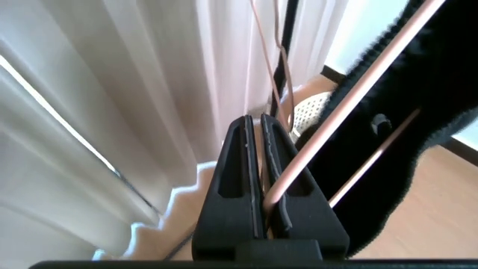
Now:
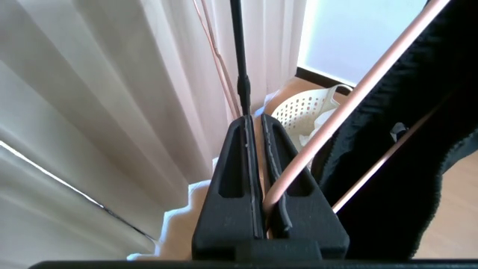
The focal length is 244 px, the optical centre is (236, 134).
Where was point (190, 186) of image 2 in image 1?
[198, 166]
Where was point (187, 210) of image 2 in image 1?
[194, 189]
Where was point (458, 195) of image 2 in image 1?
[465, 221]
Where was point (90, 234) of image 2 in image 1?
[102, 197]
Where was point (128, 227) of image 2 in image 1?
[137, 197]
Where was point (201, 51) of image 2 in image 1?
[237, 34]
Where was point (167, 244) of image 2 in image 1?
[171, 220]
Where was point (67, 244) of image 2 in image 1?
[80, 204]
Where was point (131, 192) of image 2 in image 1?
[145, 164]
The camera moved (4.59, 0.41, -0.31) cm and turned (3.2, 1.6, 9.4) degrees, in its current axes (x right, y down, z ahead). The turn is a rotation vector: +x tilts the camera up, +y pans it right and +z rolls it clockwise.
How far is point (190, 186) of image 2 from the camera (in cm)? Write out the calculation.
In image 1: (198, 166)
Lens distortion: small
Without the rotation = (198, 166) rotated by (-3.2, -1.6, -9.4) degrees = (198, 187)
Shift in x = 198 - 190 = 8 px, too small to triangulate
Estimated depth ≈ 113.2 cm
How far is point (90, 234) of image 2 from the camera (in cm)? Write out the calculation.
In image 1: (102, 197)
Lens distortion: small
Without the rotation = (102, 197) rotated by (-3.2, -1.6, -9.4) degrees = (104, 235)
Shift in x = 104 - 90 = 14 px
Pixels from centre = 104 - 236 = -132 px
Depth = (focal length × move right - pixels from centre × move ahead) / shift = (244 × 4.59 - (-132) × (-0.31)) / 14 = (1119.96 - 40.92) / 14 = 1079.04 / 14 = 77.1 cm
